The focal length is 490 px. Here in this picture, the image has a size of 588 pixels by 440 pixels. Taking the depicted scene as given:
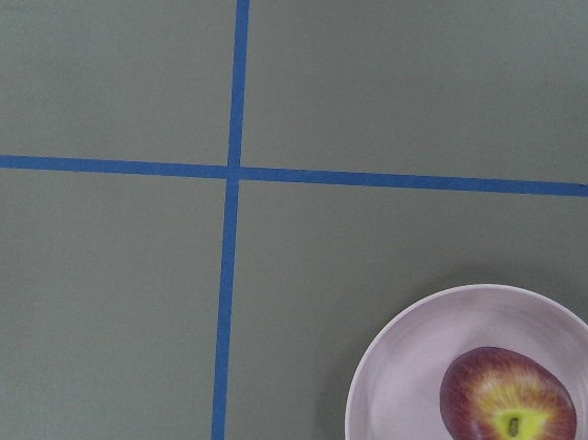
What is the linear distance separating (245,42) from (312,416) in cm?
29.5

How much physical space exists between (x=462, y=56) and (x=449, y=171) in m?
0.091

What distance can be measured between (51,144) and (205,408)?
0.239 metres

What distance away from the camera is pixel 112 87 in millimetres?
381

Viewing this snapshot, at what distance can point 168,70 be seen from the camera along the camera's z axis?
382 millimetres

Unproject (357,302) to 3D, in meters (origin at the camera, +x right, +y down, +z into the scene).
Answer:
(0.049, 0.063, 0.376)

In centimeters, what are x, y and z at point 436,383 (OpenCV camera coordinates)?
(10.7, 12.3, 36.9)

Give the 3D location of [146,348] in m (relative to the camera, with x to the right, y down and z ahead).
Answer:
(-0.114, 0.099, 0.375)

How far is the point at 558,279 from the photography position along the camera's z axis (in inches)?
14.78

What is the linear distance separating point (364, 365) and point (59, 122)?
0.980ft

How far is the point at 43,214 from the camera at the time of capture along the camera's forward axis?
379 mm

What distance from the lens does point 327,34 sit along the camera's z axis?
1.253 ft

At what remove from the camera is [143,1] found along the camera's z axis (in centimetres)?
38.3

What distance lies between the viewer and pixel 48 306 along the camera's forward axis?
376mm

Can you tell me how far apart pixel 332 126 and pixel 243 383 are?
8.29 inches

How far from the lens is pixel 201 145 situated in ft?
1.246

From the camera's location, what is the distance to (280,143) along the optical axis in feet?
1.245

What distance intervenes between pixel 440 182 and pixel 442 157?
0.065ft
